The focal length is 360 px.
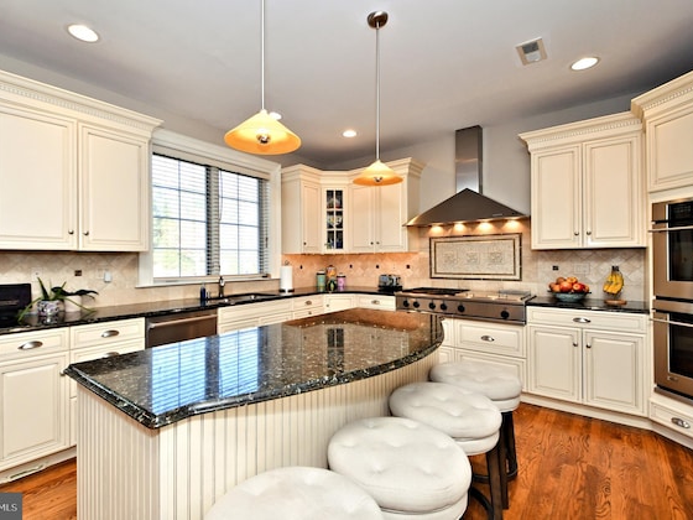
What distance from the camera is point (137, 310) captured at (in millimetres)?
2671

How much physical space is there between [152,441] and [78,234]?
7.18 ft

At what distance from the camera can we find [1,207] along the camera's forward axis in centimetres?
215

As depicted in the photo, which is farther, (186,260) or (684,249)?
(186,260)

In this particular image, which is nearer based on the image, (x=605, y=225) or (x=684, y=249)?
(x=684, y=249)

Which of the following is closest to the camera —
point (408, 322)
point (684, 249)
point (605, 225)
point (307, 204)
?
point (408, 322)

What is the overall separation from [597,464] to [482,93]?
286cm

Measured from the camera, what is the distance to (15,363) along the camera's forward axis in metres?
1.99

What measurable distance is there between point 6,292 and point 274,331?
6.51 feet

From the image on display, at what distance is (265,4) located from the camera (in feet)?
6.46

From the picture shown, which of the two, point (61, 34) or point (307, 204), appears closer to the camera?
point (61, 34)

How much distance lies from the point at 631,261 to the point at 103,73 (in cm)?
458

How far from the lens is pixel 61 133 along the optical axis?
2.39 m

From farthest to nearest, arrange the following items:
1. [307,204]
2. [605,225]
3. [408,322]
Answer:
1. [307,204]
2. [605,225]
3. [408,322]

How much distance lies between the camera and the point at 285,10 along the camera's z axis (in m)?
2.02

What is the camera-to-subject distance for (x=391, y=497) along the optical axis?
1031 millimetres

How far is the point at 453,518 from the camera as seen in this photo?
107cm

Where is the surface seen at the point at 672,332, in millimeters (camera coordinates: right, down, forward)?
(2226, 495, 2527)

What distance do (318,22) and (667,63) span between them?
2570 millimetres

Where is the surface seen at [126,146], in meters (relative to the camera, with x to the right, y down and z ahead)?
(-1.73, -0.89, 2.74)

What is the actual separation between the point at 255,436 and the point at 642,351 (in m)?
2.93

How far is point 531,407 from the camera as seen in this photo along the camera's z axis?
10.4 feet

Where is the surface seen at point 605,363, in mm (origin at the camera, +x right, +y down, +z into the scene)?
(2006, 802, 2848)
